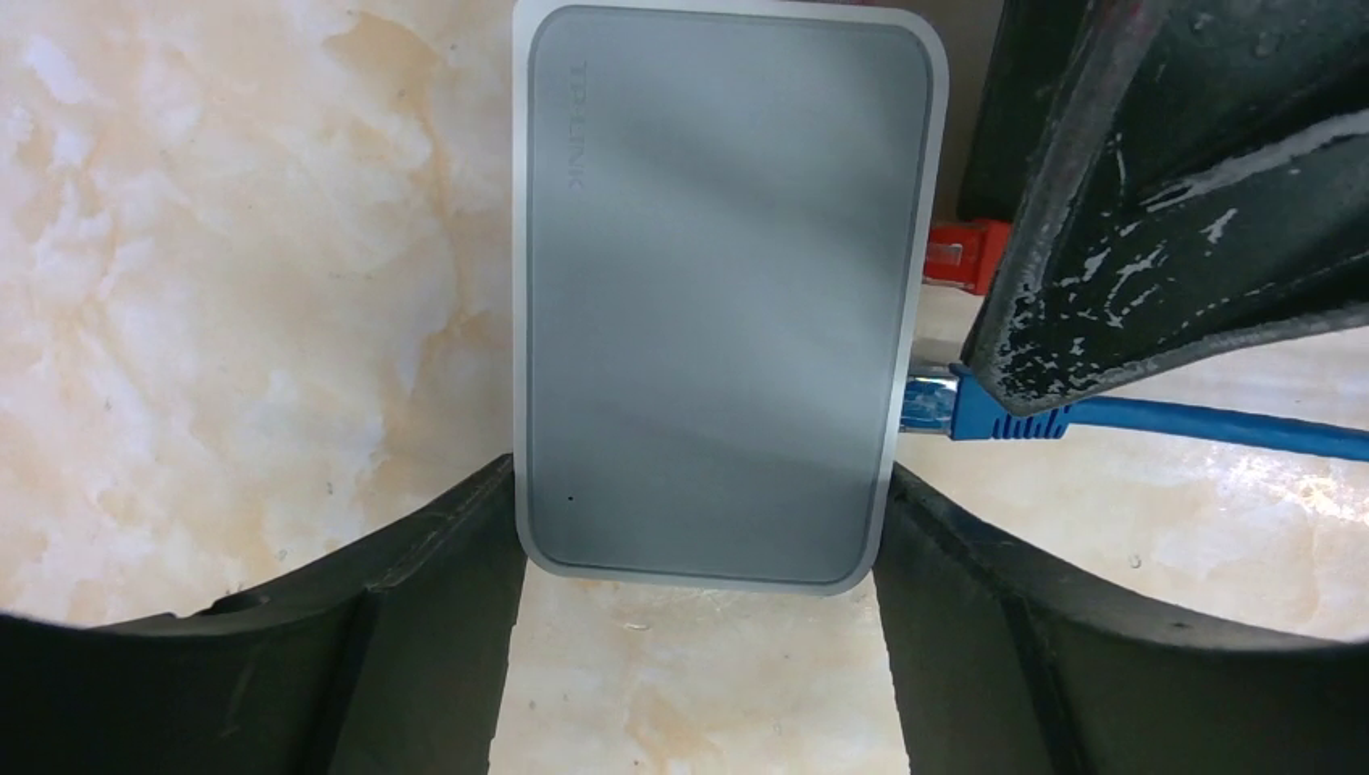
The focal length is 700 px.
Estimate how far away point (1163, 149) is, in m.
0.072
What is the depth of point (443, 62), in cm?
13.1
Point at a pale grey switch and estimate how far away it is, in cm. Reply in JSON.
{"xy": [719, 291], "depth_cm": 11.8}
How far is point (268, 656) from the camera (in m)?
0.060
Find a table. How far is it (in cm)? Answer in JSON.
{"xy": [194, 291], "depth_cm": 14.5}
